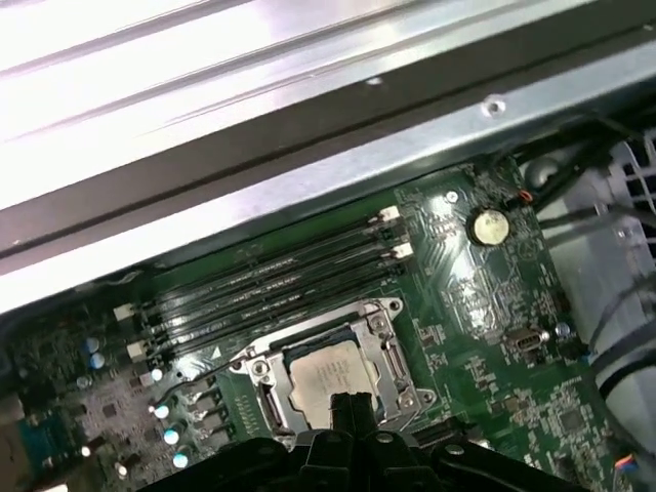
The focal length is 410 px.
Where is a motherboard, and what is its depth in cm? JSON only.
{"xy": [415, 296], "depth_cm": 23.2}
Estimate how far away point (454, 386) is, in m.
0.233
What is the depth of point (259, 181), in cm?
7.8
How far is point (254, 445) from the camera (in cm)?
10.5
